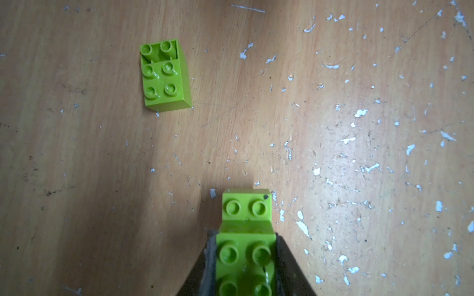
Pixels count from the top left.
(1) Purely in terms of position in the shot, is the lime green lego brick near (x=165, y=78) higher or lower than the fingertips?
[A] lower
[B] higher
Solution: [B]
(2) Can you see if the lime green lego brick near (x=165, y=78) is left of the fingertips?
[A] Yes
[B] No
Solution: [A]
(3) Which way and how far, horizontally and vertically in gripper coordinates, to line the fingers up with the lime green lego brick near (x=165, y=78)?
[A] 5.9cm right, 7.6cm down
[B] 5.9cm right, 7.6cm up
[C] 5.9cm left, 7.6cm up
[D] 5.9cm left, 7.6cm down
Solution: [C]
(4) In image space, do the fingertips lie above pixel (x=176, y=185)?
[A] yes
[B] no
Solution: [B]
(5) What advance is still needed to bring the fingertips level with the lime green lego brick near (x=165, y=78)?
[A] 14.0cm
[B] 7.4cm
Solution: [B]
